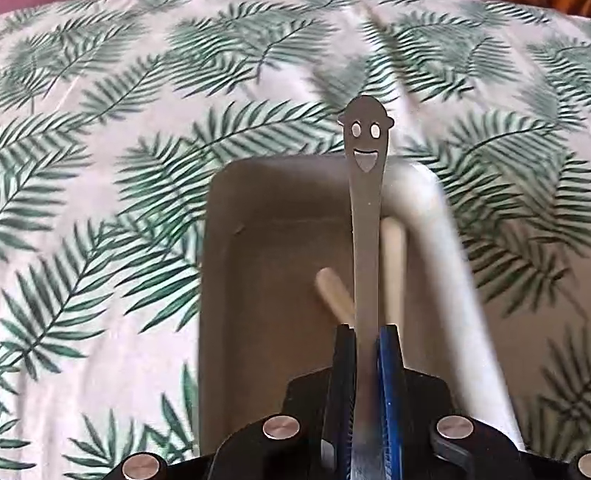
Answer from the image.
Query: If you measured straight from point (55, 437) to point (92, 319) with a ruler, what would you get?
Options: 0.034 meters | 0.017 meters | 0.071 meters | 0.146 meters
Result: 0.071 meters
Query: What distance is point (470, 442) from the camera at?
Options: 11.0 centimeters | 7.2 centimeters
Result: 7.2 centimeters
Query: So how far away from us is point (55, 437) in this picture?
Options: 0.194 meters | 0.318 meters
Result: 0.194 meters
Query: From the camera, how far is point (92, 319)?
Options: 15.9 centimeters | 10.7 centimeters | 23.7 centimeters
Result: 23.7 centimeters
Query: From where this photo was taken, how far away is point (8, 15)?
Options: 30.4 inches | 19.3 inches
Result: 19.3 inches
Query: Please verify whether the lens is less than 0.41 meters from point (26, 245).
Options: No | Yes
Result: Yes
